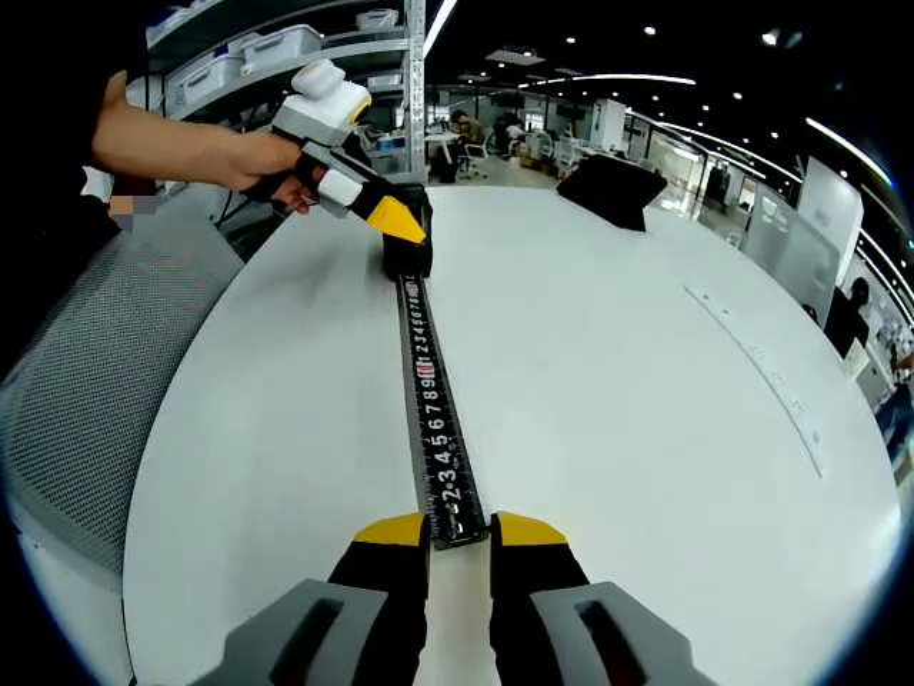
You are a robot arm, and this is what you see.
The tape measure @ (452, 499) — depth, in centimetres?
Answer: Around 11.9 centimetres.
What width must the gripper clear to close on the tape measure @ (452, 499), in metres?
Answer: I'd put it at 0.025 metres.
